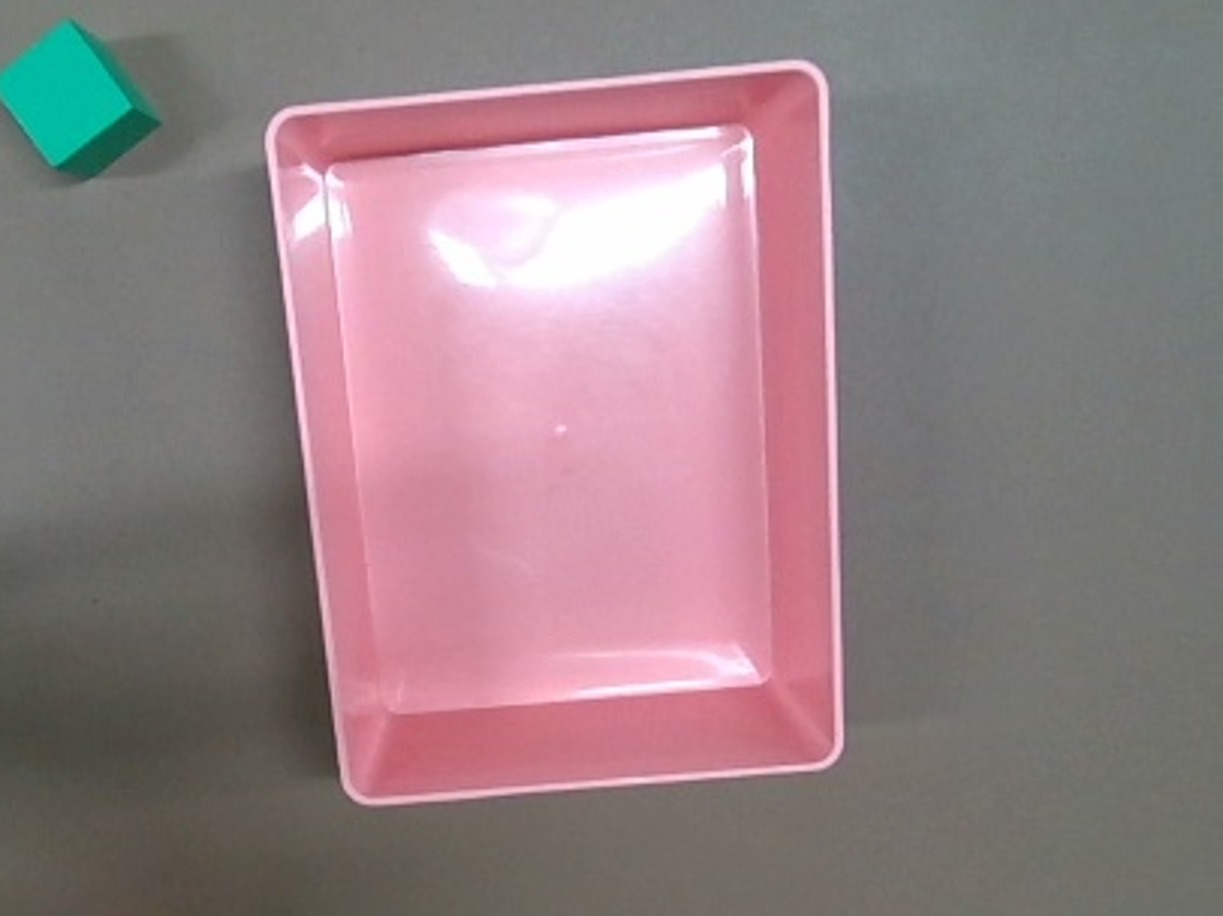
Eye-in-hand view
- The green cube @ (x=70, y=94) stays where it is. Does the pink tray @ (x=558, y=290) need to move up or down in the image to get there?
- Up
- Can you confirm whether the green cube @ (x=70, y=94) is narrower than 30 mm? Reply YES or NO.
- NO
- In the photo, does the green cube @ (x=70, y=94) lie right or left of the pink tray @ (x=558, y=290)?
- Left
